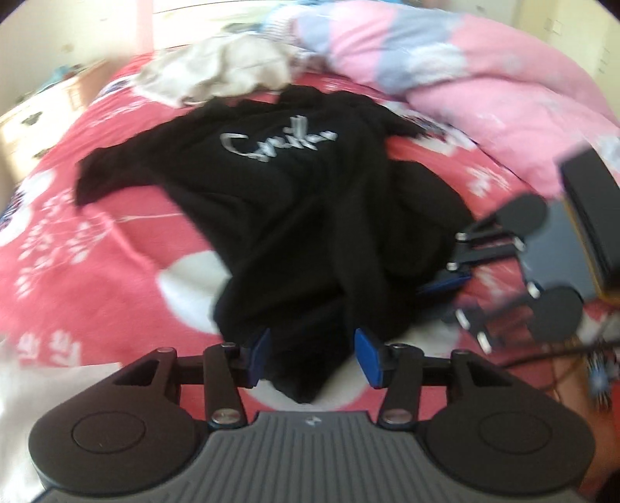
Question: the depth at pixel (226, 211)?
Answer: Looks like 11.6 in.

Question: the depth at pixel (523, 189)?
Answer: Looks like 15.6 in.

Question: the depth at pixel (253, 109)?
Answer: Looks like 17.7 in.

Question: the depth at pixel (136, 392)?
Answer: Looks like 2.4 in.

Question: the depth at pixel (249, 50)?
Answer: Looks like 22.9 in.

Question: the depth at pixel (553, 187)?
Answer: Looks like 13.6 in.

